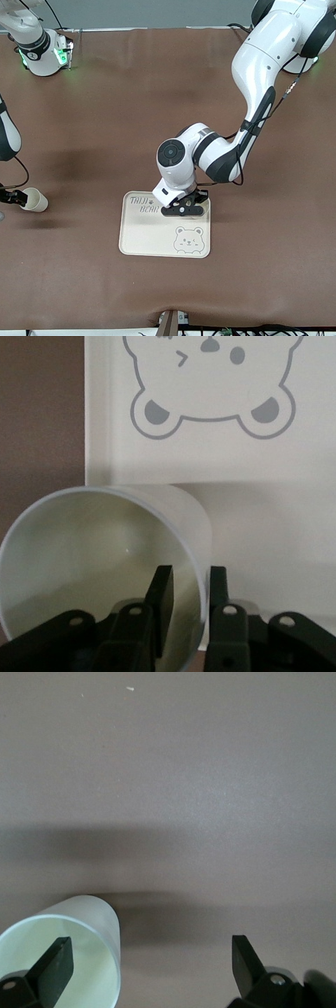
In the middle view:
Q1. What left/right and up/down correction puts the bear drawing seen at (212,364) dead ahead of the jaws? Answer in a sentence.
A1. In its own frame, the gripper should go toward the bear drawing seen at (212,364) by 11 mm right and 120 mm up.

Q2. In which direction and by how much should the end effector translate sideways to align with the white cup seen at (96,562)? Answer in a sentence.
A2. The side-to-side move that centers the gripper on the white cup seen at (96,562) is 52 mm left.

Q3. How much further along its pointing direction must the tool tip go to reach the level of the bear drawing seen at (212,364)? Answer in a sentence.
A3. Depth-wise, along the approach, the bear drawing seen at (212,364) lies in front of the fingers by 34 mm.

